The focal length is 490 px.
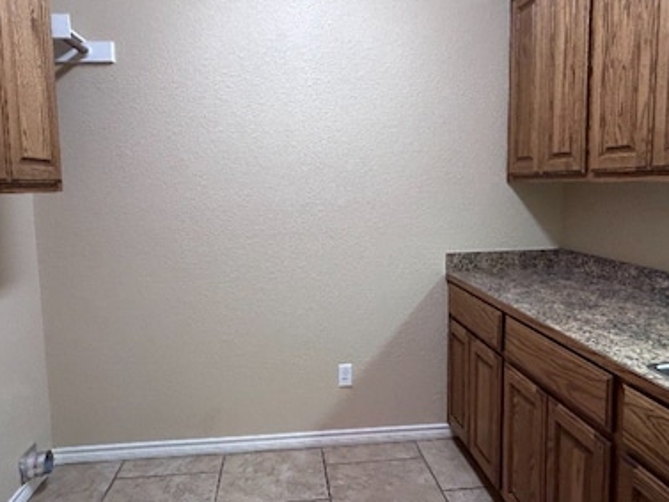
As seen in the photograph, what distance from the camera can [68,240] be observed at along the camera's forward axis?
2.35 m

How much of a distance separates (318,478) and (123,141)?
1.85 metres

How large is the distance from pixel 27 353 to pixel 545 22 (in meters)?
2.78

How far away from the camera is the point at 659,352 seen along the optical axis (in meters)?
1.36

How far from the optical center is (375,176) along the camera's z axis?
8.20ft

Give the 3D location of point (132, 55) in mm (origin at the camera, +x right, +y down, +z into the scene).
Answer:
(-966, -934, 2255)

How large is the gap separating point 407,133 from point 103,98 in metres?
1.49

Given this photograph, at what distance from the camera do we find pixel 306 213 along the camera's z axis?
248 cm

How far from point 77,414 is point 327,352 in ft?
4.25

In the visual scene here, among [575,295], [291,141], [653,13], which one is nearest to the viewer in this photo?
[653,13]

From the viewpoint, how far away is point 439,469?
2420mm

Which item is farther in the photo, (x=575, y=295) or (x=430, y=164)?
(x=430, y=164)

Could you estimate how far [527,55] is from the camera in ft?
7.61

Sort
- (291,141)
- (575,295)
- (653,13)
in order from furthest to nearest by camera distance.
1. (291,141)
2. (575,295)
3. (653,13)

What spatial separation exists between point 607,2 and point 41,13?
6.71 ft

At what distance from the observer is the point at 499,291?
6.92 feet

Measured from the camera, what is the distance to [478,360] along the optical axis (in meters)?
2.26

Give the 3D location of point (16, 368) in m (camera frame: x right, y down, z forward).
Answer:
(-1.41, 0.51, 2.14)

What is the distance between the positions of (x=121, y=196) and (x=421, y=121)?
5.06ft

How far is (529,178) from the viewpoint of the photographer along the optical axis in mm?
2377

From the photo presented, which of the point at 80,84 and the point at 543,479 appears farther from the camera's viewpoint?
the point at 80,84

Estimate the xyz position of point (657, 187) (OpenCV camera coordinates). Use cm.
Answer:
(132, -27, 204)

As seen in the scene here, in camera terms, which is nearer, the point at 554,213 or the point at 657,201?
the point at 657,201
